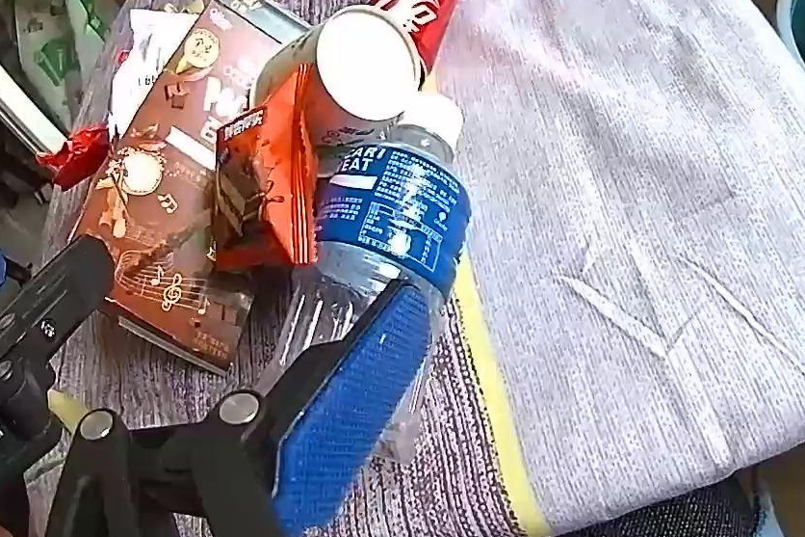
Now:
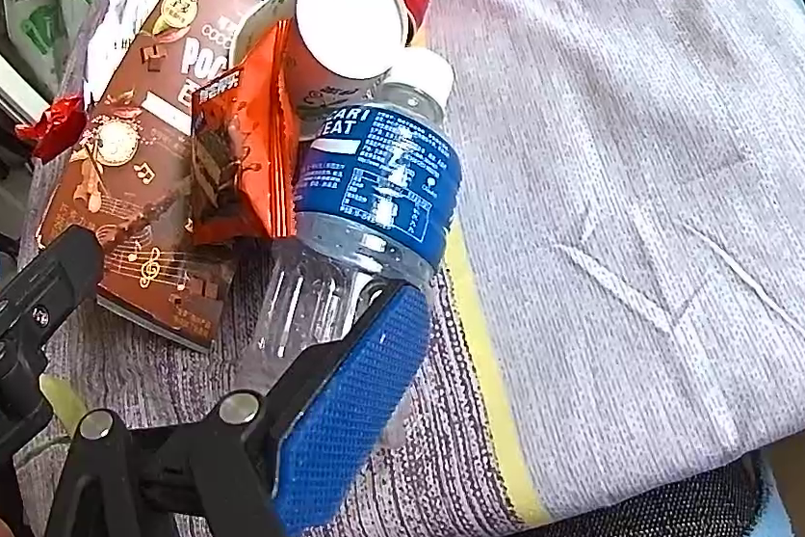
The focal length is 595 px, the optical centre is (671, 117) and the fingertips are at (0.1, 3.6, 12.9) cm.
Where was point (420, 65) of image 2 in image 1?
[431, 108]
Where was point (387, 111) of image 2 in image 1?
[401, 150]
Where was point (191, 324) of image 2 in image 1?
[210, 347]
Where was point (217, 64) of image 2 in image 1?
[238, 102]
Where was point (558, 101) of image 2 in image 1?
[561, 143]
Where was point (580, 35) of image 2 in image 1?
[581, 80]
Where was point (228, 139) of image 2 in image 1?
[252, 173]
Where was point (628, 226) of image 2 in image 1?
[626, 258]
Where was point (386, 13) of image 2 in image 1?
[400, 60]
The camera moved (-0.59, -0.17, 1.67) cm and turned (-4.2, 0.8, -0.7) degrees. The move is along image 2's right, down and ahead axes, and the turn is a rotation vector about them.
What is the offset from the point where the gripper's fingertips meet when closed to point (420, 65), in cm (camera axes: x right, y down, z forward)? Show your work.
Same point in image 1: (431, 108)
Lens distortion: too large to triangulate
Depth ≈ 23.4 cm
Right of the camera ≈ -10.5 cm
Down from the camera ≈ -2.2 cm
From the fingertips = (right, down, depth) - fingertips = (-10.5, -2.2, 23.4) - (0.1, 3.6, 12.9) = (-10.6, -5.8, 10.5) cm
If I closed now, would that point be between the fingertips? no
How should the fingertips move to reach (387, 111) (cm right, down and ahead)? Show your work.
Same point in image 1: (401, 150)
Lens distortion: too large to triangulate
Depth ≈ 20.2 cm
Right of the camera ≈ -10.5 cm
Down from the camera ≈ -0.2 cm
From the fingertips = (right, down, depth) - fingertips = (-10.5, -0.2, 20.2) - (0.1, 3.6, 12.9) = (-10.6, -3.8, 7.3) cm
If I closed now, would that point be between the fingertips? no
